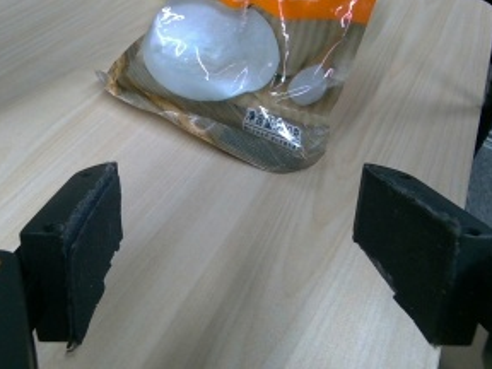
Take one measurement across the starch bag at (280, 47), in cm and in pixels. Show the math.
Actual size ≈ 12.1 cm
Endpoints: (162, 7), (347, 71)
Size in the image = √((347 − 162)² + (71 − 7)²) = 196 px
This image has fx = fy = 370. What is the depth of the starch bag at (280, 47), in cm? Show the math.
Depth = focal length × actual size / size in the image = 370 × 12.1 / 196 = 22.8 cm
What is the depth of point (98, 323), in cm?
15.7
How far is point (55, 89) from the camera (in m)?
0.24
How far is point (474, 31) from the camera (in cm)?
33.8
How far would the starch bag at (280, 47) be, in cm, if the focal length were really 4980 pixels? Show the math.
Depth = focal length × actual size / size in the image = 4980 × 12.1 / 196 = 307.4 cm
